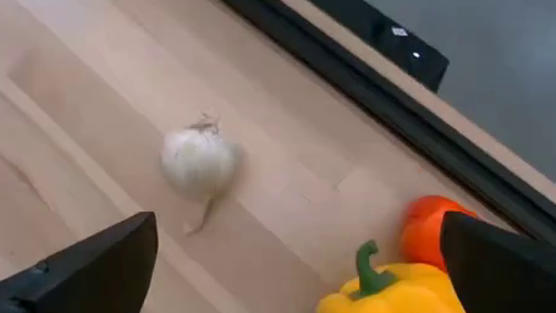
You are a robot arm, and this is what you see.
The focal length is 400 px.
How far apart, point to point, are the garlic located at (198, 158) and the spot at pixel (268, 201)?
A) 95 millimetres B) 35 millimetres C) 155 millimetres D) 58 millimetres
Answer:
D) 58 millimetres
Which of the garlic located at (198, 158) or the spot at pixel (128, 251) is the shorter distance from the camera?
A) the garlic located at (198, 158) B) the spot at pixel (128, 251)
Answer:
B) the spot at pixel (128, 251)
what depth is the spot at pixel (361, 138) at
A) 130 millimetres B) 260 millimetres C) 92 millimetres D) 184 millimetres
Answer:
B) 260 millimetres
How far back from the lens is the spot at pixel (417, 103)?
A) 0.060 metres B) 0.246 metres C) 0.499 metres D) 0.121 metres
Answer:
B) 0.246 metres
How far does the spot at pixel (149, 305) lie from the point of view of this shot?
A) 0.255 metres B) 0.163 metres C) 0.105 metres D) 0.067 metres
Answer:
A) 0.255 metres
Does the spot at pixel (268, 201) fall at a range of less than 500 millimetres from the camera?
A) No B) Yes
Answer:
B) Yes
